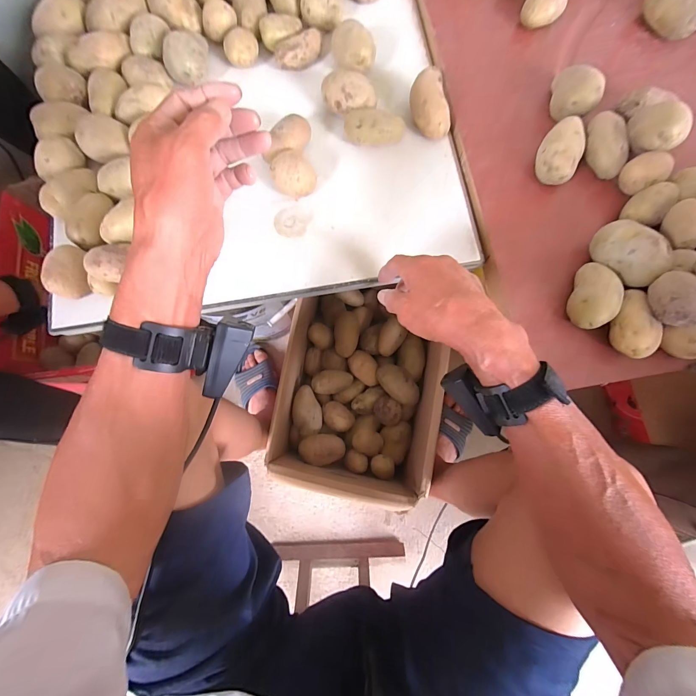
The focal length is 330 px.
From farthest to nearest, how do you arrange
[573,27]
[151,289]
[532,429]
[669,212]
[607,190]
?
[573,27] → [607,190] → [669,212] → [532,429] → [151,289]

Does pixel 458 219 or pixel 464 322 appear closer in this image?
pixel 464 322

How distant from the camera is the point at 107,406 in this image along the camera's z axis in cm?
24.0

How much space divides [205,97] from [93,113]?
346 millimetres

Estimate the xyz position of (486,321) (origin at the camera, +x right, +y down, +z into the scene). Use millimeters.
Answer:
(114, -21, 276)

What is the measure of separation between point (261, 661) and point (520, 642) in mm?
266

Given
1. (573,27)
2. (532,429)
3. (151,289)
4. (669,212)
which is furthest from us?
(573,27)

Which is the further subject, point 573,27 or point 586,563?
point 573,27

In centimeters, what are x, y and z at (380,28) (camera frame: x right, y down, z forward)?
(5.1, -50.6, 53.3)

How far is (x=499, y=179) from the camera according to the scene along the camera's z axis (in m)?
0.480

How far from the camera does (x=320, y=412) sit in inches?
26.41

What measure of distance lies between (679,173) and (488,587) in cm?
55.3

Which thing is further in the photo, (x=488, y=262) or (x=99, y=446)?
(x=488, y=262)

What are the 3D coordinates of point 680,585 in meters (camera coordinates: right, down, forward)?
(0.221, 0.158, 0.223)

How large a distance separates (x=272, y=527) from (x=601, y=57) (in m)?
1.038

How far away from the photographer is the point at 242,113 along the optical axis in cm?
27.8

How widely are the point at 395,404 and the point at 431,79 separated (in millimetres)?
514

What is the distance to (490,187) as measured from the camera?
48.1 centimetres

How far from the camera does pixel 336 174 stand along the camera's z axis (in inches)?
19.10

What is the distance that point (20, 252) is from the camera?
2.239 feet

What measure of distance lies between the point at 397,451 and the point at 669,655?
46.5 cm

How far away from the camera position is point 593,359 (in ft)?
1.368

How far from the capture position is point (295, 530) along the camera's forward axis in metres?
0.762
